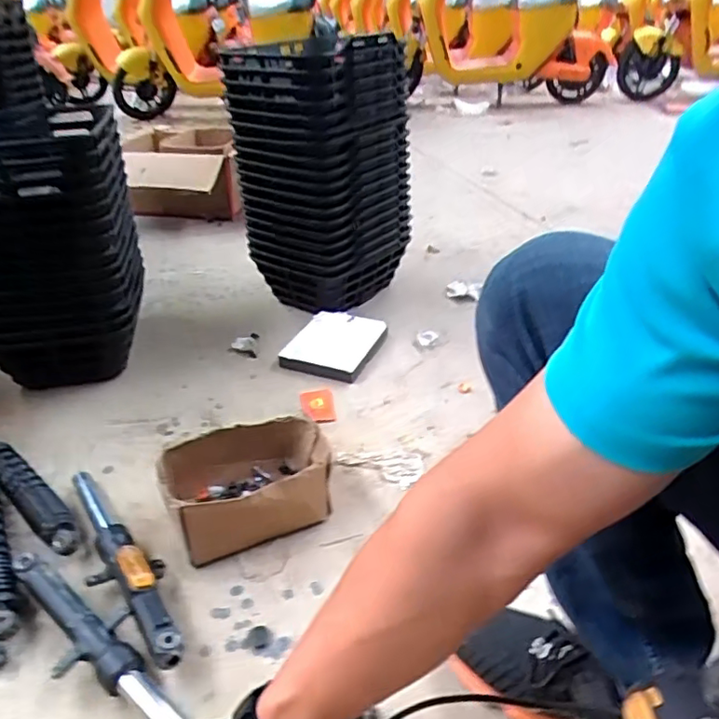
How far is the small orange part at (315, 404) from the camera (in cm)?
99.6
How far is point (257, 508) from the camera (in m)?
0.72
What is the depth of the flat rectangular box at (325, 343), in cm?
114.0
